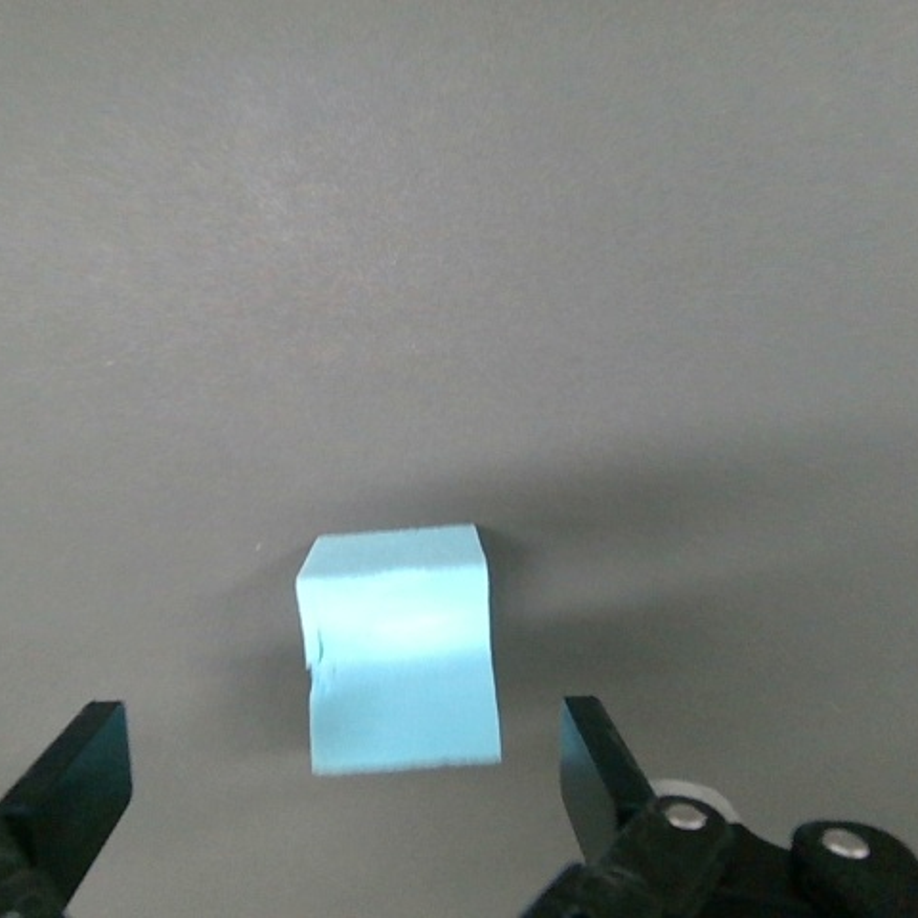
gripper aim correction toward the blue block at (394, 603): 1 cm right, then 2 cm up.
depth of the blue block at (394, 603): 21 cm.
